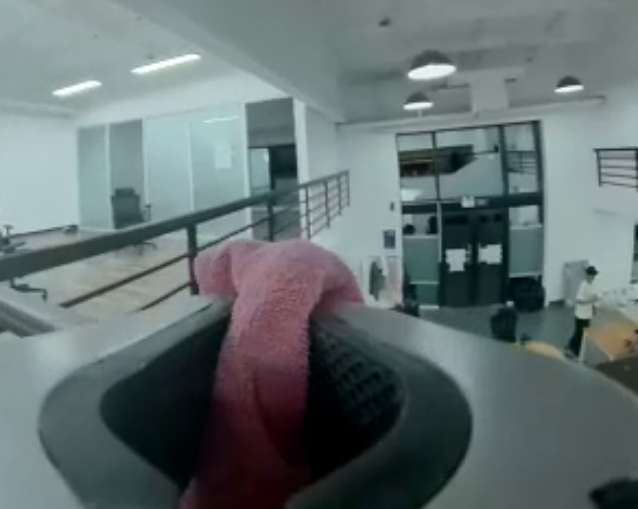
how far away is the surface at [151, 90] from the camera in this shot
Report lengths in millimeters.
5730 mm
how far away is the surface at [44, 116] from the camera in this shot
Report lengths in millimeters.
5628 mm
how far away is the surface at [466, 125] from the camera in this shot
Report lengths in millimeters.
7989 mm
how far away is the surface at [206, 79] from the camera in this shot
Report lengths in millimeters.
5431 mm
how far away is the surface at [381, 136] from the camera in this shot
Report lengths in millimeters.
8369 mm
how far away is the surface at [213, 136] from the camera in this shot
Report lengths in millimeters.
5713 mm
